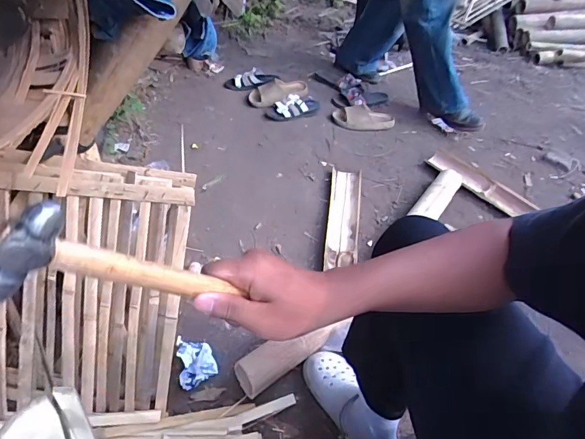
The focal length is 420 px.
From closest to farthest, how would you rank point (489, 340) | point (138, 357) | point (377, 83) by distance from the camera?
point (489, 340), point (138, 357), point (377, 83)

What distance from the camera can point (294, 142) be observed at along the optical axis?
1.623 metres

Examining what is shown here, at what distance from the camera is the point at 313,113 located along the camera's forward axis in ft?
5.687

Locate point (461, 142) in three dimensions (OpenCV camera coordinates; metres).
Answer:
(0.695, -0.316, 1.707)

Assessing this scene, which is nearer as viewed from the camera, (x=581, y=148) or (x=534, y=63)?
(x=581, y=148)

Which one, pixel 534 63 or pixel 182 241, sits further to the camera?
pixel 534 63

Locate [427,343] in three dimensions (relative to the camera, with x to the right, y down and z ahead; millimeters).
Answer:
(252, 230, 774)

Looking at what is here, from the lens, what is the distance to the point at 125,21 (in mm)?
636

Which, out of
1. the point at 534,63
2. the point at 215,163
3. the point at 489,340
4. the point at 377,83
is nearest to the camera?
the point at 489,340

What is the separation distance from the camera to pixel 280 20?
92.33 inches

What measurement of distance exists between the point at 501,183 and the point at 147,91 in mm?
1454

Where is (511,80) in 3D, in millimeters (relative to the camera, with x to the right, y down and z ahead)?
(1136, -720, 2160)

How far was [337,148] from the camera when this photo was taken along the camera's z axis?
5.292 feet

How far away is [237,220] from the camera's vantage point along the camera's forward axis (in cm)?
135.1

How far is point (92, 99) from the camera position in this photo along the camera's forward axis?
727 millimetres

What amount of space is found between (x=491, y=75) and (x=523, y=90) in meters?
0.183

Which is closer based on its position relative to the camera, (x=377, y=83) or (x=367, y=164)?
(x=367, y=164)

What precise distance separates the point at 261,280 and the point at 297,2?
2.585 metres

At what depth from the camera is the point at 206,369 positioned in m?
0.916

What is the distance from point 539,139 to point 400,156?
66.9 cm

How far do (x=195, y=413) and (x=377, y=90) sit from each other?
62.92 inches

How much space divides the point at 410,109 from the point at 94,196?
1479 mm

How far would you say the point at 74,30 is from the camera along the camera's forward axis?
21.94 inches
